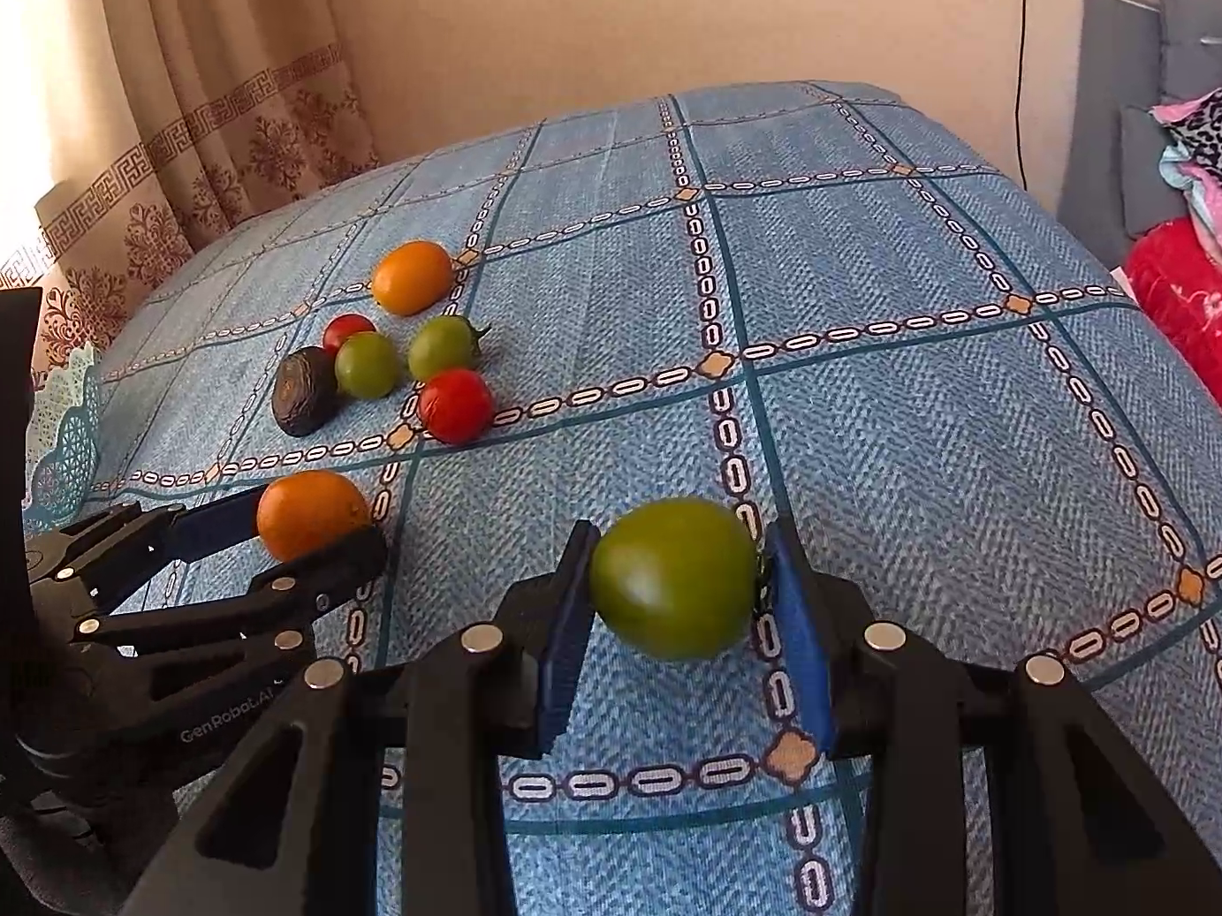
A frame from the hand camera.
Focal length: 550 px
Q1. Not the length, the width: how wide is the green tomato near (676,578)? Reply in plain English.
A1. Side to side, the width of the green tomato near (676,578) is about 3.4 cm.

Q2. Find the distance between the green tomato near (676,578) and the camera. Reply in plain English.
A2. The camera is separated from the green tomato near (676,578) by 9.5 cm.

